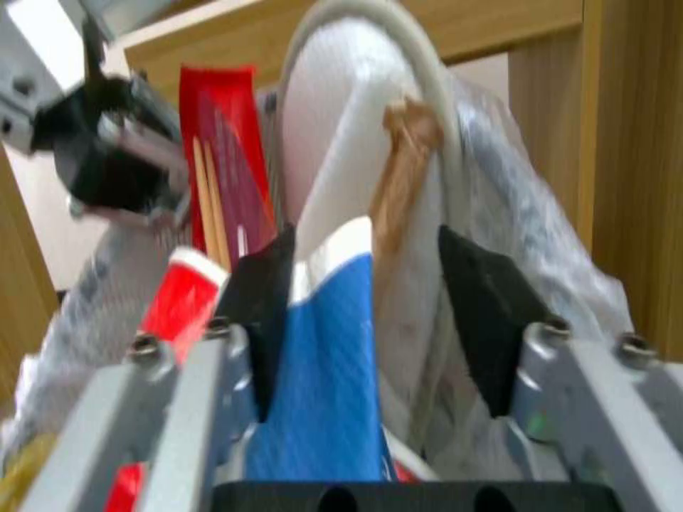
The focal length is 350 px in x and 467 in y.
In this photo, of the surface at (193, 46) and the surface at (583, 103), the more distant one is the surface at (193, 46).
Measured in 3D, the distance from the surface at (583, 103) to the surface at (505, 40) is 99 millimeters.
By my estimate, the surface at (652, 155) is 410 millimeters from the camera.
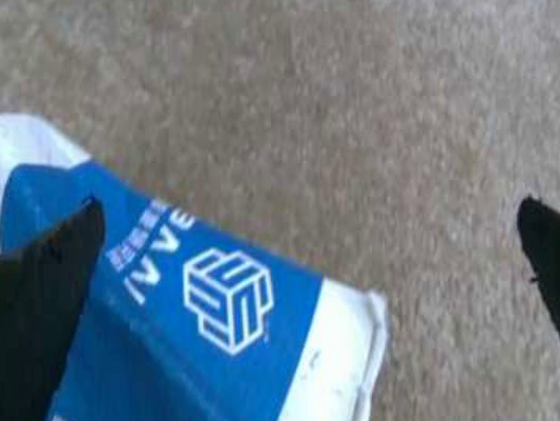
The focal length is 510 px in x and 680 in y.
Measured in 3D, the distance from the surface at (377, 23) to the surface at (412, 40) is 19 millimeters.
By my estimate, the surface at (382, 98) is 234 millimeters from the camera.
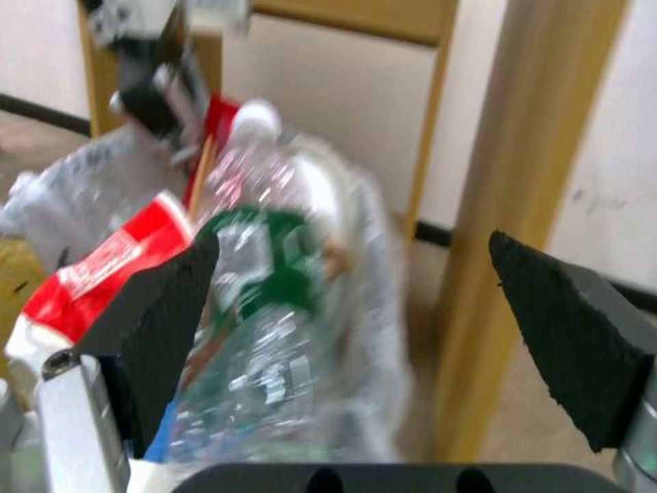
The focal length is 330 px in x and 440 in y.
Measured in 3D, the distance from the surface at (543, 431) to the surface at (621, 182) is 545 millimeters.
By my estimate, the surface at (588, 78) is 219 millimeters from the camera.
